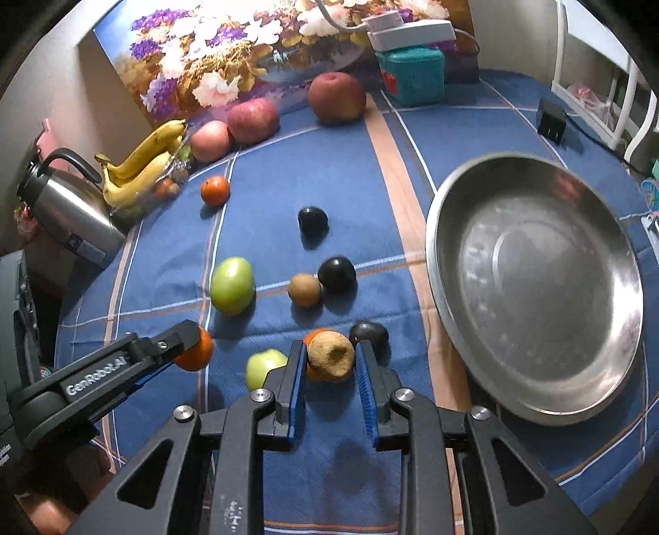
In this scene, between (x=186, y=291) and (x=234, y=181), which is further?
(x=234, y=181)

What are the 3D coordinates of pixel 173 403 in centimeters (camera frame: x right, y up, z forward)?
(-15.9, -12.5, 20.2)

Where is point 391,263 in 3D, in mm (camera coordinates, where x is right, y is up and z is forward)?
(51, 15, 197)

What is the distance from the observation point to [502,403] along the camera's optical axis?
109 millimetres

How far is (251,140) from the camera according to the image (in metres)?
0.320

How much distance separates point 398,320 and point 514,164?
18.9 centimetres

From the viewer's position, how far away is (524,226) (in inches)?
6.90

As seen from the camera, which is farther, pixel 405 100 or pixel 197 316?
pixel 405 100

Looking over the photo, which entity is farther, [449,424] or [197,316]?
[197,316]

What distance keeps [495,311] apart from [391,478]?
5.67 inches

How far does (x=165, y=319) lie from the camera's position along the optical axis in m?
0.246

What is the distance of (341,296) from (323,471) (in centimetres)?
13.9

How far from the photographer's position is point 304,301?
19.3cm

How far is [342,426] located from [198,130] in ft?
1.420

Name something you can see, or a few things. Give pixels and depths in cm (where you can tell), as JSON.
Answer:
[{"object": "blue cloth", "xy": [330, 165], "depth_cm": 26.1}, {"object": "kettle", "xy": [70, 210]}, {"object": "steel bowl", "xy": [536, 288], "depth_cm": 15.5}, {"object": "brown fruit", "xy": [330, 356], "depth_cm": 11.7}]

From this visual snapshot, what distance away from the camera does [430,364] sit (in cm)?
16.1

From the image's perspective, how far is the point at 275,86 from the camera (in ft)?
1.006

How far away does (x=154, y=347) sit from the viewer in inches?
4.81
